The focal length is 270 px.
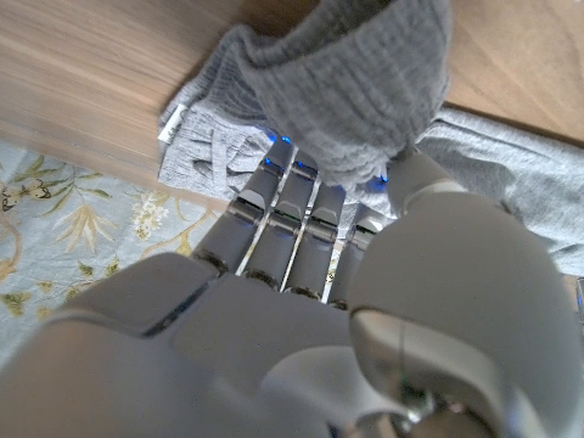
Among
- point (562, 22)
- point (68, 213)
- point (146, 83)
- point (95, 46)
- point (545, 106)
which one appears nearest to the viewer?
point (562, 22)

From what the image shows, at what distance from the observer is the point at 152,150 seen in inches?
13.20

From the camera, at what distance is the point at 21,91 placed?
0.278 metres

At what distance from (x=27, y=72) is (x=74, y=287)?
1.771 ft

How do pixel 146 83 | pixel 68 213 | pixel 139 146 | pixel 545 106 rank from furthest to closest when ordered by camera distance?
pixel 68 213 > pixel 139 146 > pixel 146 83 > pixel 545 106

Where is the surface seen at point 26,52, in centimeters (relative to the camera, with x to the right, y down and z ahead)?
(-16.7, -9.8, 19.9)

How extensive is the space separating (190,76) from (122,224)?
0.609 meters

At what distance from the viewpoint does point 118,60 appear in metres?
0.167

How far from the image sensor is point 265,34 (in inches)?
4.08

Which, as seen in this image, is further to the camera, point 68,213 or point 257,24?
point 68,213

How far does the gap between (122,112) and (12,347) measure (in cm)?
63.0

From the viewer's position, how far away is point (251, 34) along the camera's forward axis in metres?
0.105

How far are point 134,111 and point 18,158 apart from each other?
59.4 cm

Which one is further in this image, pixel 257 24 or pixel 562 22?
pixel 257 24

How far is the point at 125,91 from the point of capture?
206 millimetres

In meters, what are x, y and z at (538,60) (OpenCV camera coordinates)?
(0.080, -0.047, 0.080)

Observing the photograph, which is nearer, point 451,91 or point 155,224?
point 451,91

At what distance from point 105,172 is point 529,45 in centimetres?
70.3

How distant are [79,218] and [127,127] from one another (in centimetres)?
48.3

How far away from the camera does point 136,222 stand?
673 millimetres

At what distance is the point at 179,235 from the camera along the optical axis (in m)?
0.691

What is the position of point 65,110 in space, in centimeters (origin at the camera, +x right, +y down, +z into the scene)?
(-21.1, -9.4, 28.7)

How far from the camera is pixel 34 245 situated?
627mm
